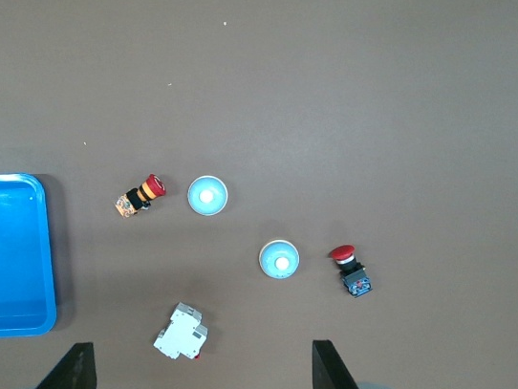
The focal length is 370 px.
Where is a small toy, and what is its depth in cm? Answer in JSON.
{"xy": [183, 336], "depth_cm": 58.6}
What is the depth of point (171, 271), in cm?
61.4
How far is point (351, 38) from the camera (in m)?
0.575
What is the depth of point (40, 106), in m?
0.593
